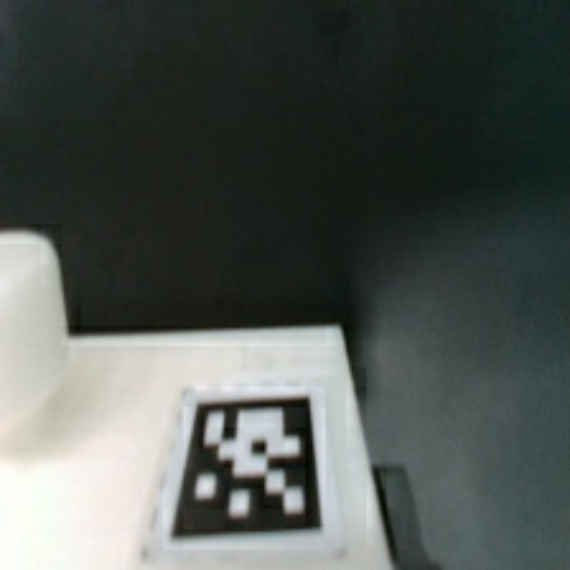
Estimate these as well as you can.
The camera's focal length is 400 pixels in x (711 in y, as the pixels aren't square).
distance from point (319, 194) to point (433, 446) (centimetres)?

That's roughly 4.6 centimetres.

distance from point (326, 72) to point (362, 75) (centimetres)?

That's roughly 0.7 centimetres.

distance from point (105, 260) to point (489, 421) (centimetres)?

That's roughly 9.2 centimetres.

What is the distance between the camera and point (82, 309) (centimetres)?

Looks like 8.9 centimetres.

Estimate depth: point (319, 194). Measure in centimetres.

Roughly 8.6 centimetres.

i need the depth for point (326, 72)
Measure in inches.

About 3.2 inches from the camera.

